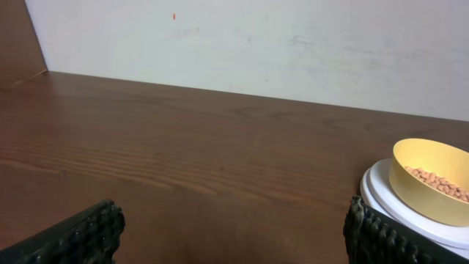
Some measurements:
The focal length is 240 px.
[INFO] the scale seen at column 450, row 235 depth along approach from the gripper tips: 0.11 meters
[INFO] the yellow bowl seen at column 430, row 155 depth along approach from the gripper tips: 0.20 meters
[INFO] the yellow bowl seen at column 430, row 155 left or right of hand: Right
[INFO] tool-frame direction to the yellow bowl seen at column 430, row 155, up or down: Down
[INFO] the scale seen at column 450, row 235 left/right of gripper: Right
